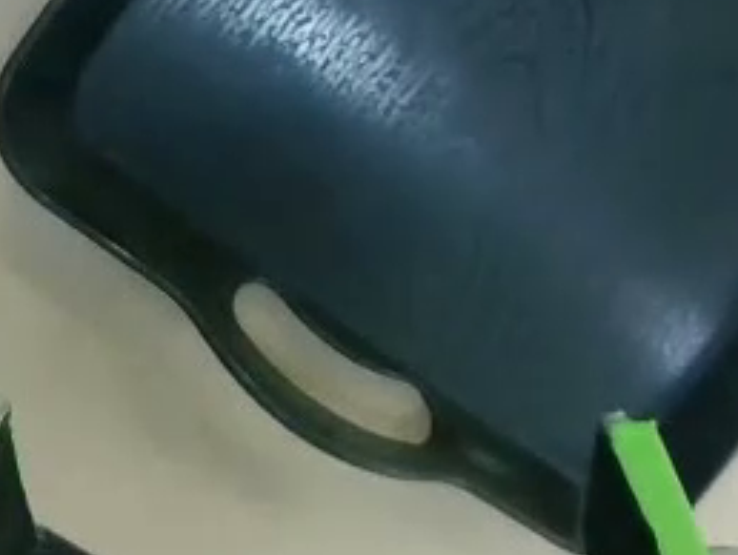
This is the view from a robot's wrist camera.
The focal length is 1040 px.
(1) Roughly how far is the spot at pixel <244, 313> from the spot at pixel <30, 476> in the actual scene (centimeters)? Digits only.
Solution: 10.0
(2) What is the depth value of the spot at pixel <30, 476> (centimeters)? Digits only.
Solution: 35.0
(3) how far between the spot at pixel <187, 104> and the spot at pixel <164, 490>
Give it in centimeters. Digits only.
Solution: 13.8
(4) Tell me if the spot at pixel <187, 104> is beyond 60 centimeters from the camera. Yes or no?
Solution: no
(5) Checking: how far is the spot at pixel <399, 327> from the spot at pixel <470, 164> (centimeters)? Digits only.
Solution: 6.1
(6) In this picture, how far from the camera is the spot at pixel <244, 313> (centimeters)? Digits only.
Solution: 33.6
(7) Please verify whether the lens is less than 19 centimeters from the spot at pixel <399, 327>. Yes or no?
Solution: no
